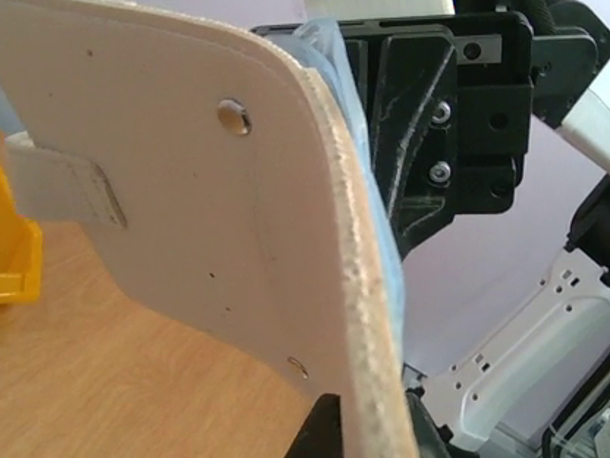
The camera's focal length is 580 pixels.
- more distant: the spot at (474, 301) or the spot at (59, 121): the spot at (474, 301)
- shallower of the spot at (24, 269) and the spot at (590, 77): the spot at (590, 77)
- depth separation the spot at (370, 310) to the spot at (599, 62): 21.0 centimetres
- the spot at (185, 345) camera range: 66.9 centimetres
- distance the spot at (59, 121) to the spot at (24, 269): 49.9 centimetres
